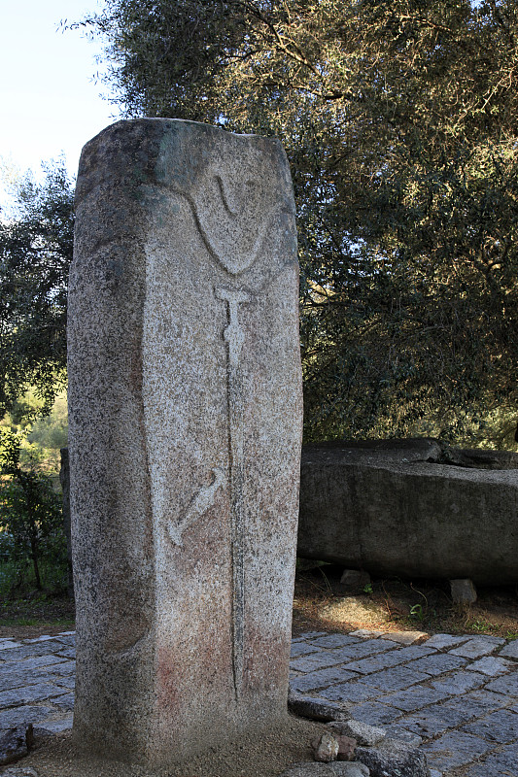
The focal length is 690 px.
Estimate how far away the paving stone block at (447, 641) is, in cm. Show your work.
Edges: (426, 641), (467, 640)
Real size ≈ 31.1 cm
Apparent size = √((467 − 426)² + (641 − 640)²) = 41 px
Depth = focal length × real size ÷ apparent size = 690 × 31.1 ÷ 41 = 523.4 cm
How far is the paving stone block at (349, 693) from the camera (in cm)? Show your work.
Edges: (318, 693), (381, 693)
Real size ≈ 36.6 cm
Apparent size = 381 − 318 = 63 px
Depth = focal length × real size ÷ apparent size = 690 × 36.6 ÷ 63 = 400.9 cm
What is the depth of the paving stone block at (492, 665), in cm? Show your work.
Edges: (466, 669), (517, 662)
Real size ≈ 34.3 cm
Apparent size = √((517 − 466)² + (669 − 662)²) = 51 px
Depth = focal length × real size ÷ apparent size = 690 × 34.3 ÷ 51 = 464.1 cm
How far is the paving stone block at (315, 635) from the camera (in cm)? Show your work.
Edges: (299, 636), (327, 633)
Real size ≈ 22.3 cm
Apparent size = √((327 − 299)² + (636 − 633)²) = 28 px
Depth = focal length × real size ÷ apparent size = 690 × 22.3 ÷ 28 = 549.5 cm
